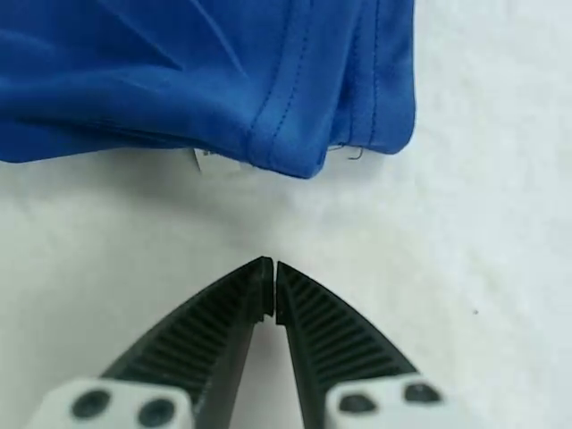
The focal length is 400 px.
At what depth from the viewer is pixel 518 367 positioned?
0.407ft

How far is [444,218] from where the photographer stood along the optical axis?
0.433 feet

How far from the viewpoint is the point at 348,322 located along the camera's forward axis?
10.1 centimetres

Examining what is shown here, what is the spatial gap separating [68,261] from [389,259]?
0.116 metres

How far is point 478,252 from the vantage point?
129mm

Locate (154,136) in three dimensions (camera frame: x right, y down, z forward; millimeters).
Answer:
(-42, -23, 120)

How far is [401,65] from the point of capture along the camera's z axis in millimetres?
120

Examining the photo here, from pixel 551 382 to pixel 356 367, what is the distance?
7.7cm

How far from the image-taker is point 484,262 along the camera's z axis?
0.129 metres

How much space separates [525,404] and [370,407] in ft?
0.255

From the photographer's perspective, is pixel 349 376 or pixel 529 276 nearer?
pixel 349 376

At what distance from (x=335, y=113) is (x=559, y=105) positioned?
0.074m

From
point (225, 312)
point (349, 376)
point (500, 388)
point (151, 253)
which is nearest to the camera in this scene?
point (349, 376)

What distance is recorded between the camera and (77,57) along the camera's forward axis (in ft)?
0.416

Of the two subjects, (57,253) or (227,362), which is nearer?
(227,362)

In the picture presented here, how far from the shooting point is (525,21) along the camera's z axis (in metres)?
0.133

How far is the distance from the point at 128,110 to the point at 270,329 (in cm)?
8.2

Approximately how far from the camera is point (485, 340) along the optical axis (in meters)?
0.127

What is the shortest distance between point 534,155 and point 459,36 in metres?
0.047

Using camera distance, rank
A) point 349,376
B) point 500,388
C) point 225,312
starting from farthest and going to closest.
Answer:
point 500,388 → point 225,312 → point 349,376

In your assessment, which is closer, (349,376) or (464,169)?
(349,376)

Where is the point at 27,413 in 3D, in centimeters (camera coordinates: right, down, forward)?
(-9.9, 7.3, 14.7)

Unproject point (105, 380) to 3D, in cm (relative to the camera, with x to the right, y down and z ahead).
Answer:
(-3.6, 3.2, 7.7)
